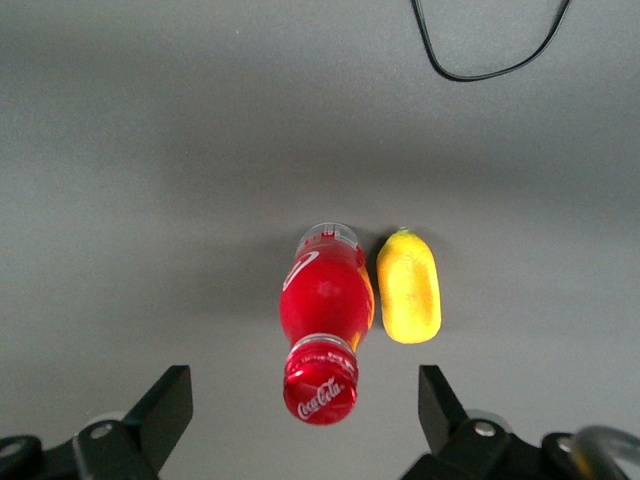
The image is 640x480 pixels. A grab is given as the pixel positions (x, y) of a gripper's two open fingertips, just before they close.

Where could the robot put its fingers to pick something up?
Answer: [[367, 325], [448, 259]]

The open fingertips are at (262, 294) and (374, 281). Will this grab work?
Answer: No

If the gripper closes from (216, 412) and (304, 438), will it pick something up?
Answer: No

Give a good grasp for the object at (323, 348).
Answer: [[265, 343], [381, 353]]

